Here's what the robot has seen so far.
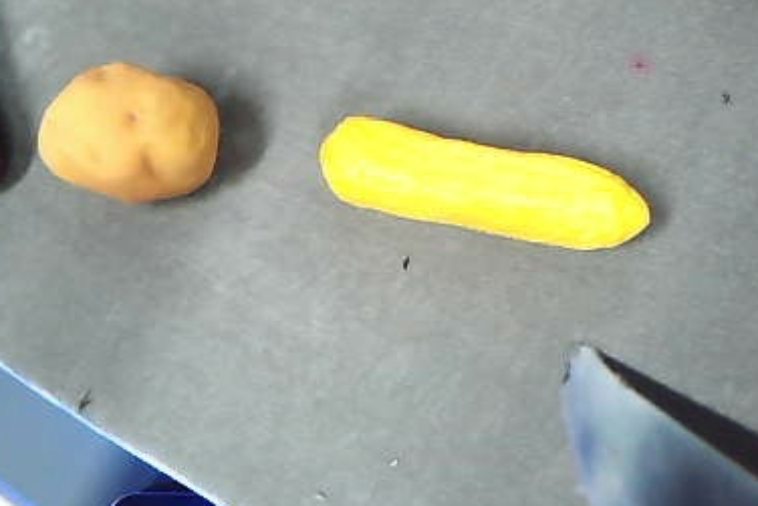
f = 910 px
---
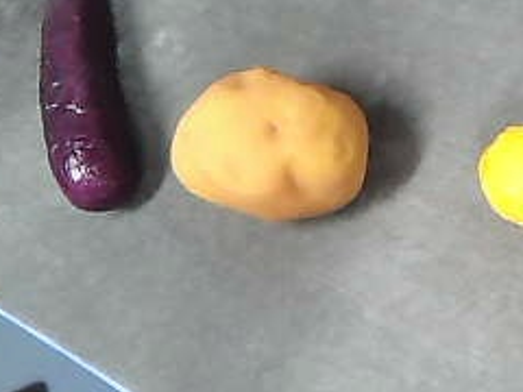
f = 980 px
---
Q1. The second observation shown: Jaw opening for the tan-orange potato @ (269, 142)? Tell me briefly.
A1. About 8.5 centimeters, judging by the image.

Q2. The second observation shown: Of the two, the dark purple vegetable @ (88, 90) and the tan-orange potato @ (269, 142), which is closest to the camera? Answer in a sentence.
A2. Pretty sure it's the tan-orange potato.

